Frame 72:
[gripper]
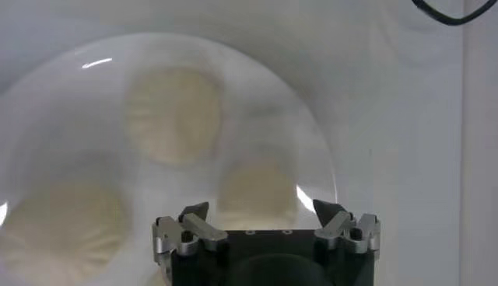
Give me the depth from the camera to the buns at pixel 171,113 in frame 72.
Approx. 230 mm.
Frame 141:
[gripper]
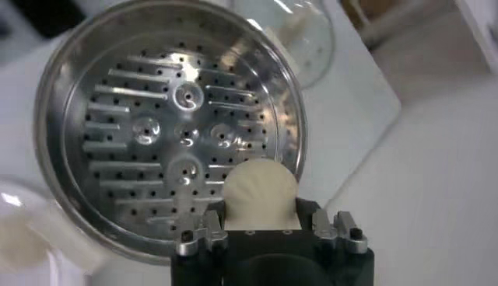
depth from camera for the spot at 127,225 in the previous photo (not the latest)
Approx. 225 mm.
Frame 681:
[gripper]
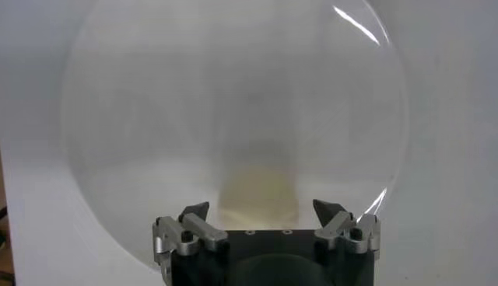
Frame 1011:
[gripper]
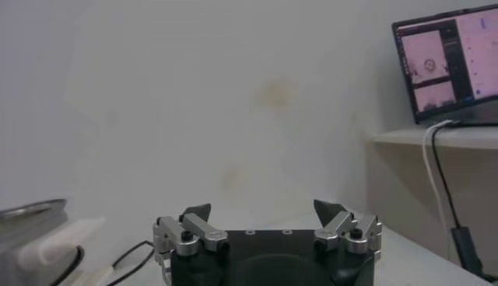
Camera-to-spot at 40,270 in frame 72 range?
Approx. 193 mm.
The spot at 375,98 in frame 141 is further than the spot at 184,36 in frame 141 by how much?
Approx. 344 mm.
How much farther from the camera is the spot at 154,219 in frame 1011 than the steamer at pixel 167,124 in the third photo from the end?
272 mm.
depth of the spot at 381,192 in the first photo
Approx. 307 mm.
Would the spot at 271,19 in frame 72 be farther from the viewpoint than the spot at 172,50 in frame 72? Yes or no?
Yes.
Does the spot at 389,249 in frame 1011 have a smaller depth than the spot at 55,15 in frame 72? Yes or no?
No.
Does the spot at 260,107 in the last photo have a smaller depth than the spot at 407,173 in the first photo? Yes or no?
No.
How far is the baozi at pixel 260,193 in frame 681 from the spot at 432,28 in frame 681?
Approx. 259 mm.
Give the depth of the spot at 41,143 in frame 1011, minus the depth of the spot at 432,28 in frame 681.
284 mm.
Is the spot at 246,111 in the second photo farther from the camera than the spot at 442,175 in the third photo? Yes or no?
Yes.
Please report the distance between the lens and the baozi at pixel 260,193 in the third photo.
Approx. 255 mm.
